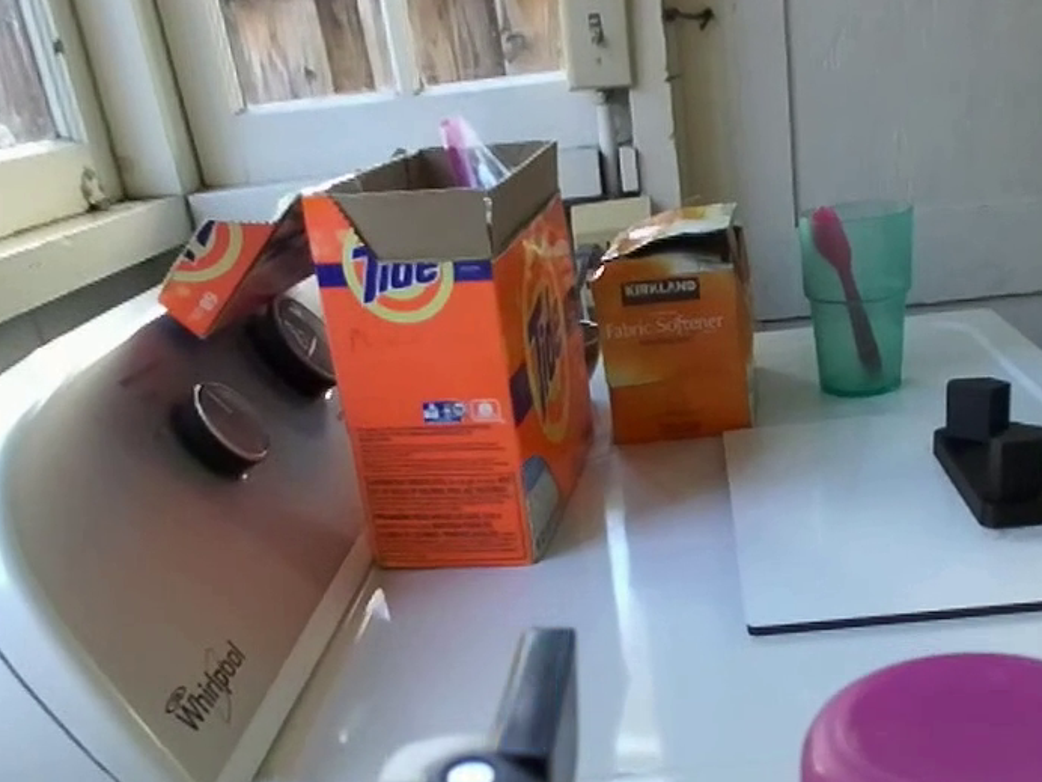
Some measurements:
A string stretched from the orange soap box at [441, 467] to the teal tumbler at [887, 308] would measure 40.3 centimeters.
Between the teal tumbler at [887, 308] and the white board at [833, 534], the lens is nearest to the white board.
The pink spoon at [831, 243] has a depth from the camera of 83.5 centimeters.
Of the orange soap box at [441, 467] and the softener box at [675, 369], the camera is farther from the softener box.
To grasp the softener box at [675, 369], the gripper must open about 11.2 centimeters.
